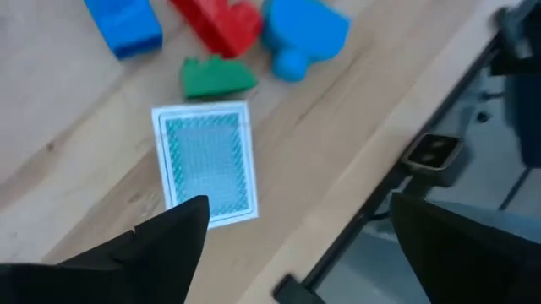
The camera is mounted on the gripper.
### If the small blue block @ <305, 30> and the green block @ <218, 76> were packed in a box in reverse order from how the photo shows them, which side would the small blue block @ <305, 30> be on, right or left?
left

### Which of the red block @ <228, 25> or the green block @ <218, 76> leaves more empty space between itself and the top of the image?
the green block

### Loading items starting from the right side of the image, is the green block @ <218, 76> loaded before or after the small blue block @ <305, 30>?
after

